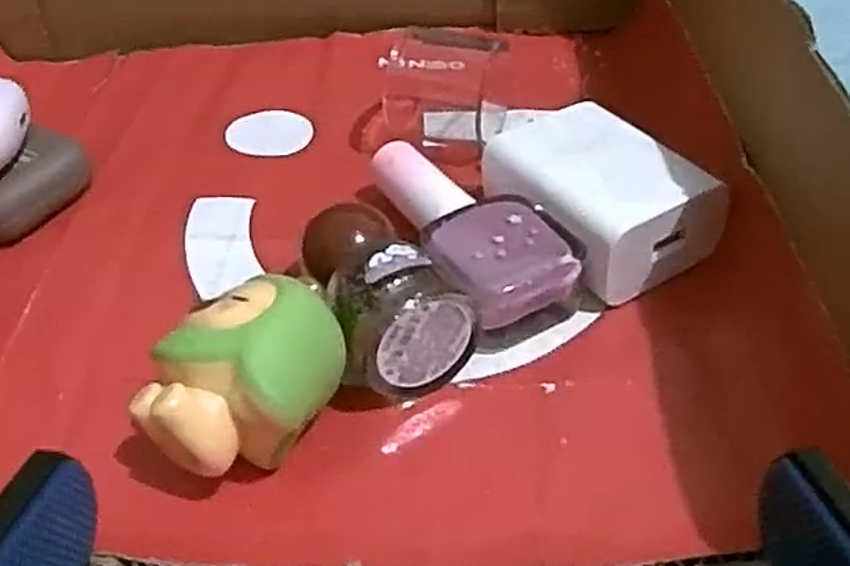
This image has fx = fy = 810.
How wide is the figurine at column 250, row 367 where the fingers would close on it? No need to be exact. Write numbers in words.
three centimetres
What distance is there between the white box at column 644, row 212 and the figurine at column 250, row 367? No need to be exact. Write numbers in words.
ten centimetres
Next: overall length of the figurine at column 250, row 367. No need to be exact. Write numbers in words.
five centimetres
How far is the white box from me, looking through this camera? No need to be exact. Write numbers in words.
twenty centimetres
